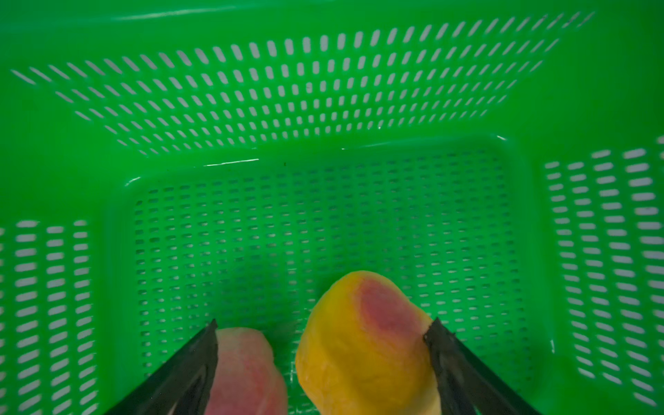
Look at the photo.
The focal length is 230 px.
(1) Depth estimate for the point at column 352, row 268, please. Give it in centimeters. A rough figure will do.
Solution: 17 centimeters
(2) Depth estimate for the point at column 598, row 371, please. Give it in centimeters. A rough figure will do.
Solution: 15 centimeters
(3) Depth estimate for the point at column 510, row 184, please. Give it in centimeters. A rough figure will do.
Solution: 18 centimeters
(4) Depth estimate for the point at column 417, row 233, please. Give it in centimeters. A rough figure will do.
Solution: 18 centimeters
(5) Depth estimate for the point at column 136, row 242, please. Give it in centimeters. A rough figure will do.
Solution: 17 centimeters
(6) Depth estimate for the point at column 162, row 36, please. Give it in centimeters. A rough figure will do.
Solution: 10 centimeters
